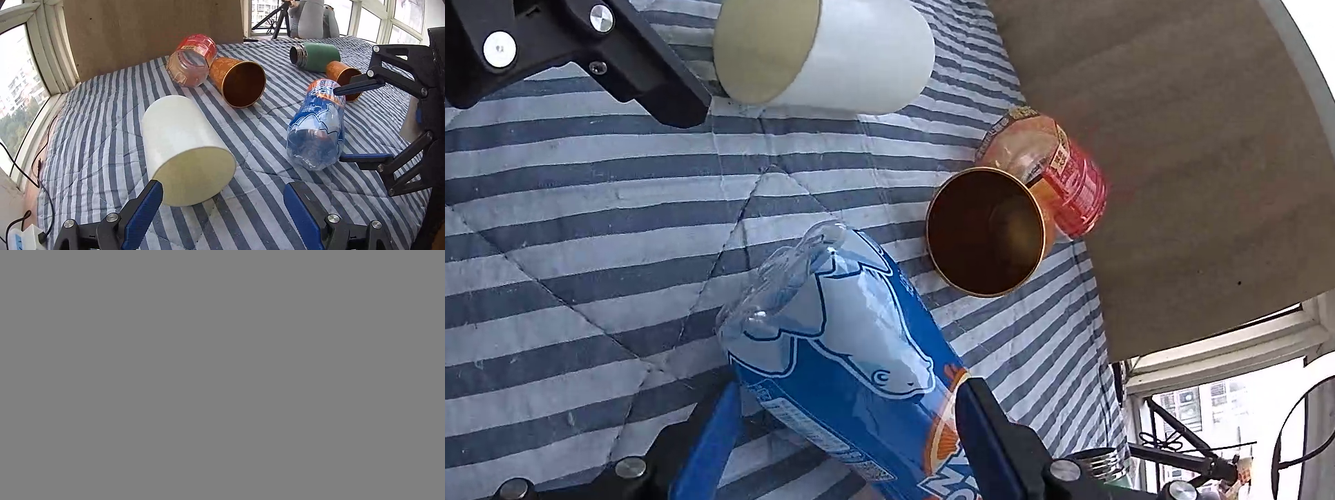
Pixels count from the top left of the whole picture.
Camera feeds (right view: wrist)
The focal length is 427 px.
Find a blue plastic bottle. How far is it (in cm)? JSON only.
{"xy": [844, 382], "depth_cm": 11.9}
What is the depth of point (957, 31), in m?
0.402
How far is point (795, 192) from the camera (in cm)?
19.5
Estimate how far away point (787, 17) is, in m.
0.146
